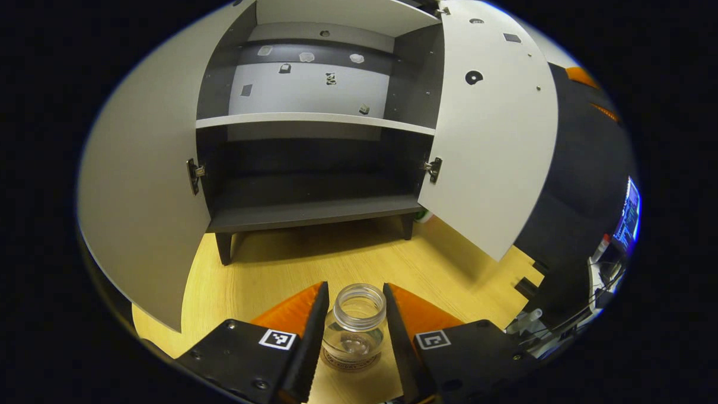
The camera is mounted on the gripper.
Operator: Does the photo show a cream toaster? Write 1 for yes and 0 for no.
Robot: 0
